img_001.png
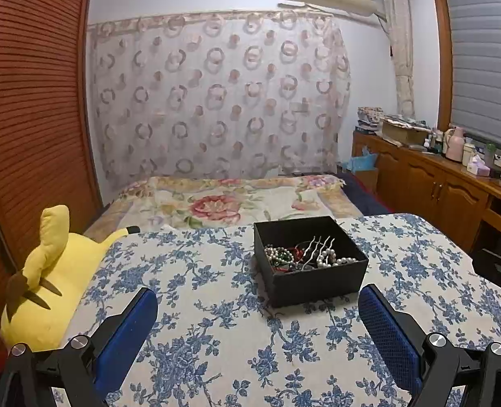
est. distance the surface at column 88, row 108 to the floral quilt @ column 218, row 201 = 161.8cm
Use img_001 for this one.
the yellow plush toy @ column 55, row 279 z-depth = 44.1cm
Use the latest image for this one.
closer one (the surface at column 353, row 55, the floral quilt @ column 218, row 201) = the floral quilt @ column 218, row 201
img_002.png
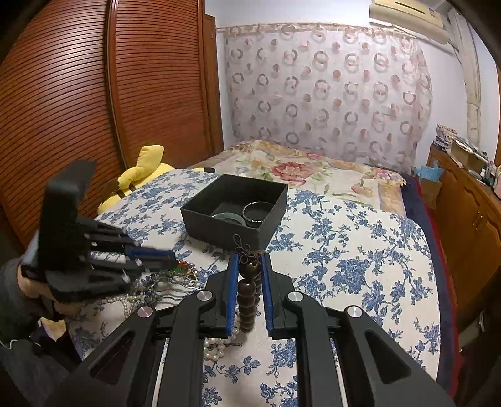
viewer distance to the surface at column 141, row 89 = 75.3cm
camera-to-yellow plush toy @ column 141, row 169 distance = 65.9cm
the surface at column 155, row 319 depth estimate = 6.3cm
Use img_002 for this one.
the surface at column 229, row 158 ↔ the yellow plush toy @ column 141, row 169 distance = 70.0cm
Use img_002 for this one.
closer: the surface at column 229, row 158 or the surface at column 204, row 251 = the surface at column 204, row 251
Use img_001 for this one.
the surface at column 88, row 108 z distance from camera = 178.2cm
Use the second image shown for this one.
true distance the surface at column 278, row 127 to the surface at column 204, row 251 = 208.3cm
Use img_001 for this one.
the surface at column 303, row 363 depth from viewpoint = 21.8cm
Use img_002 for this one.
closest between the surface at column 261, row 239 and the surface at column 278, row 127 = the surface at column 261, row 239
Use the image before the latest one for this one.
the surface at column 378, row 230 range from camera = 46.3cm
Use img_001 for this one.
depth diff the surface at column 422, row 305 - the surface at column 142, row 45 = -141.6cm
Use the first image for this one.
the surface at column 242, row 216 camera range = 114.4cm
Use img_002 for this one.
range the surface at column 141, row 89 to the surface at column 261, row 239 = 103.5cm
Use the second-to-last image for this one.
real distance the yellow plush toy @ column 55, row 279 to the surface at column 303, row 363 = 56.6cm
